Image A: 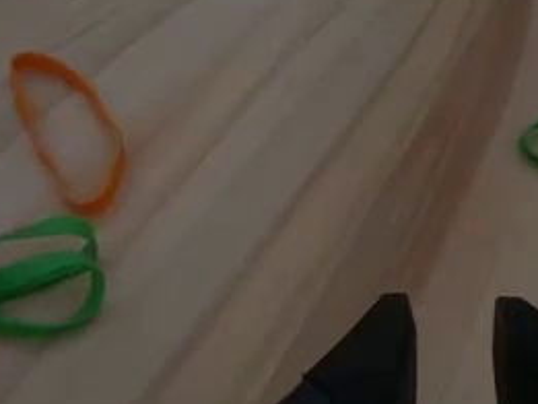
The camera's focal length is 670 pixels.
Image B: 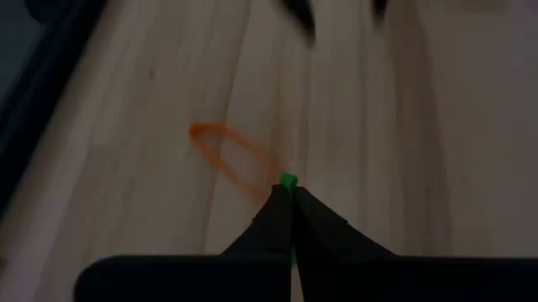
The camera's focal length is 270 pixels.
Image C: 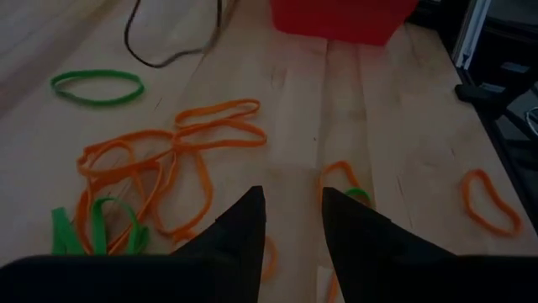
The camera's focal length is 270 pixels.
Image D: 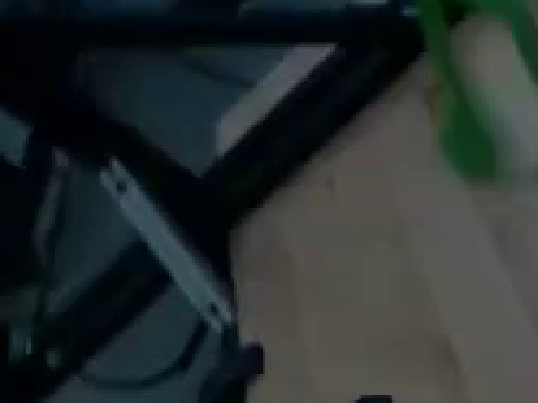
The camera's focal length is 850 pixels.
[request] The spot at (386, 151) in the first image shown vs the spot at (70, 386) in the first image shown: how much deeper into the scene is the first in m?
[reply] 0.065 m
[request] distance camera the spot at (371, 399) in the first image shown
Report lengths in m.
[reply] 0.069 m
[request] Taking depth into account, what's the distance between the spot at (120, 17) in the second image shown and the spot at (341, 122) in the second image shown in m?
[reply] 0.209 m
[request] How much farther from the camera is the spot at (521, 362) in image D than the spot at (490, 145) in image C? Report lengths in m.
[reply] 0.100 m
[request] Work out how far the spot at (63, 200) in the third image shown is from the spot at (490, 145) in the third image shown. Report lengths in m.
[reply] 0.397 m
